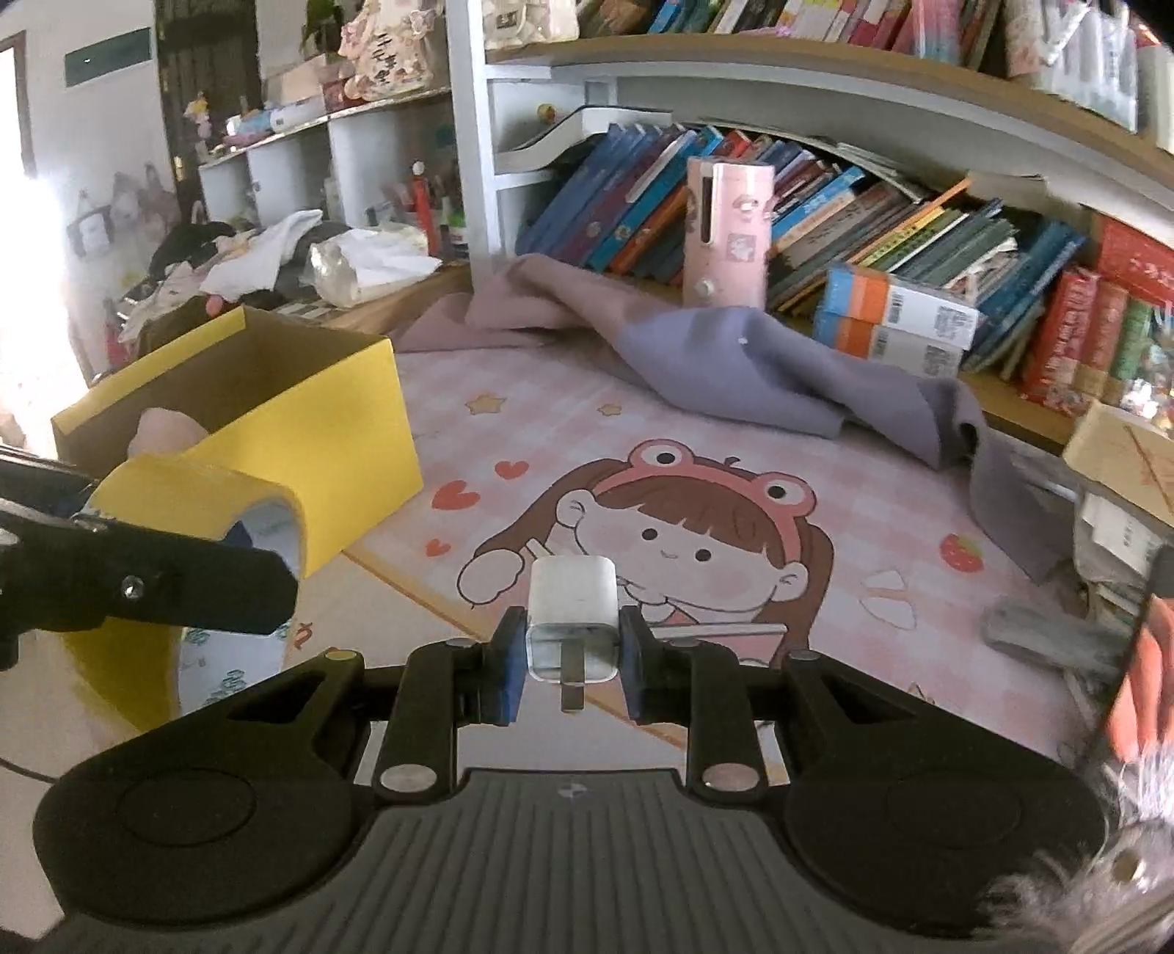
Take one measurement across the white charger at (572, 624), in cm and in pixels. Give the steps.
Real size: about 3.8 cm
Edges: (572, 556), (572, 711)
Apparent size = 711 - 556 = 155 px
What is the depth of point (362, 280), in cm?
49.5
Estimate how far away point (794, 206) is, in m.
0.459
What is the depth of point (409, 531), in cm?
35.7
